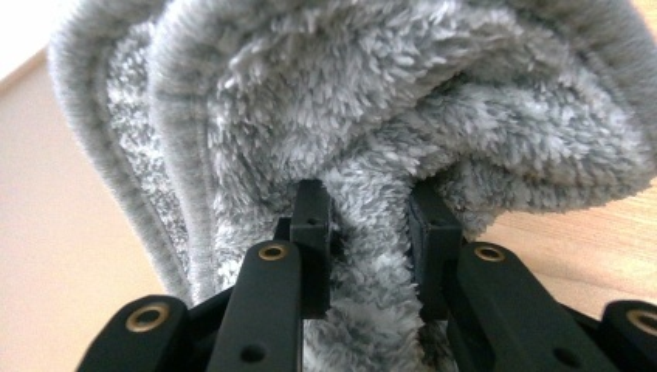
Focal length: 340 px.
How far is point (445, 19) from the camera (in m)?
0.07
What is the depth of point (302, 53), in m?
0.07
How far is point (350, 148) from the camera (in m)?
0.09
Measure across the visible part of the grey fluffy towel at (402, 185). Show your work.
True span ~ 14.8 cm
Edge pixels: (109, 185), (648, 185)
Apparent span = 648 - 109 = 539 px
